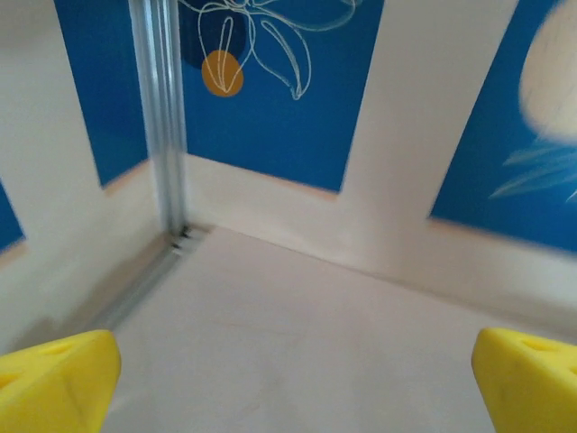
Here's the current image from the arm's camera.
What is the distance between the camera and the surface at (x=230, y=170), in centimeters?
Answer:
It's about 57.0 cm away.
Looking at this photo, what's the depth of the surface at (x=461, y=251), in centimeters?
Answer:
Roughly 50.7 cm.
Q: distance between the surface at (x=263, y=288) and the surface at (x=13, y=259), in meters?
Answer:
It comes to 0.299 m.
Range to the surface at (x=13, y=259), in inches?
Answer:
Maybe 14.9 in.
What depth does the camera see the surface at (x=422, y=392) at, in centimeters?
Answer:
The camera is 41.0 cm from the surface at (x=422, y=392).
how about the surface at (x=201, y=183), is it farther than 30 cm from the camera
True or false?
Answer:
True.
